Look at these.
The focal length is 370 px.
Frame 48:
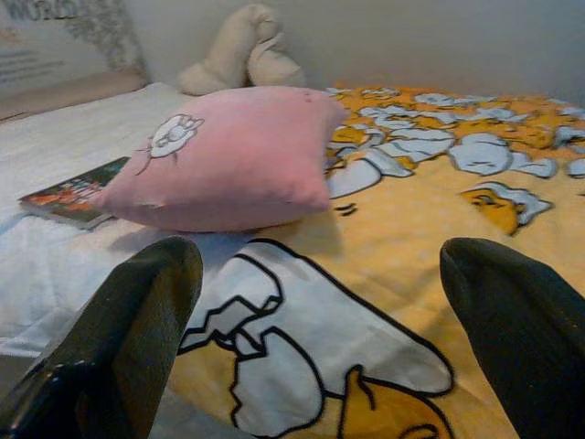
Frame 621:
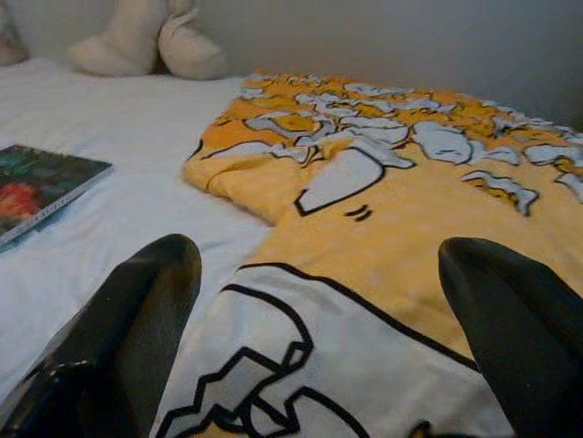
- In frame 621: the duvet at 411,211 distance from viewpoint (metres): 0.329
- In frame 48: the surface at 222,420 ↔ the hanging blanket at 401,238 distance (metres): 0.249
